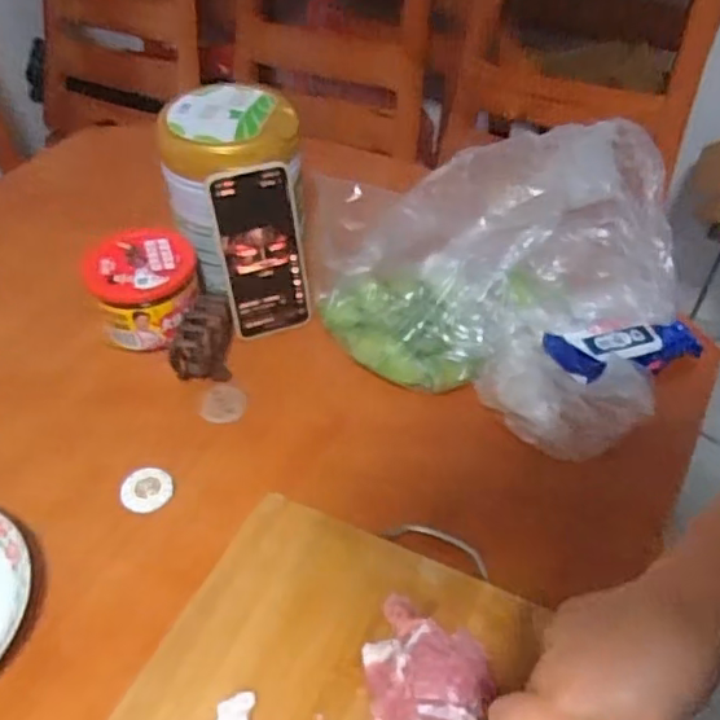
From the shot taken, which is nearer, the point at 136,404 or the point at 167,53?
the point at 136,404

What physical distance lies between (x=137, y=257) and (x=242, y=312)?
111 millimetres

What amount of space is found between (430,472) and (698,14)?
0.857 metres

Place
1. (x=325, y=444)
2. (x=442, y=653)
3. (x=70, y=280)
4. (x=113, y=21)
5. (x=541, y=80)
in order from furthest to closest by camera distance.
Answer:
(x=113, y=21) → (x=541, y=80) → (x=70, y=280) → (x=325, y=444) → (x=442, y=653)

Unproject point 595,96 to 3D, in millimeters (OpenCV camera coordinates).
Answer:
(381, -427, 1172)

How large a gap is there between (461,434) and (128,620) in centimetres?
29.5

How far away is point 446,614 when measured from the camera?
503 millimetres

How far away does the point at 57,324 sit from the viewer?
2.360ft

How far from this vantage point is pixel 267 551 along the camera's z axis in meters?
0.533

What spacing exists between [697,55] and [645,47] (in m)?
0.209

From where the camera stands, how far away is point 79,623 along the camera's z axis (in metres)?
0.511

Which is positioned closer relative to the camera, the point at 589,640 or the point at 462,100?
the point at 589,640

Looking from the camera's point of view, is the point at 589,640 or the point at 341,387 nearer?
the point at 589,640

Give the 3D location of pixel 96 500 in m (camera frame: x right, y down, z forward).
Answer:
(-0.213, 0.114, 0.584)

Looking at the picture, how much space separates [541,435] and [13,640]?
0.424 meters

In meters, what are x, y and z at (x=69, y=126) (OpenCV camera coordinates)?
(-0.607, -0.488, 1.509)

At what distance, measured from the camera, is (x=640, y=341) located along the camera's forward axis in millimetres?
676

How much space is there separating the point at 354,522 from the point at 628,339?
312 millimetres

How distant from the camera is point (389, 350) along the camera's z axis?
0.671 m

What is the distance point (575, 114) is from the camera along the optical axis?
119.1 centimetres

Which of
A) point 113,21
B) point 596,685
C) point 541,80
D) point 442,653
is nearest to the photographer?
point 596,685

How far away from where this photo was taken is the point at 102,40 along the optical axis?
1.447 m

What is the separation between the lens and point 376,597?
0.510 metres
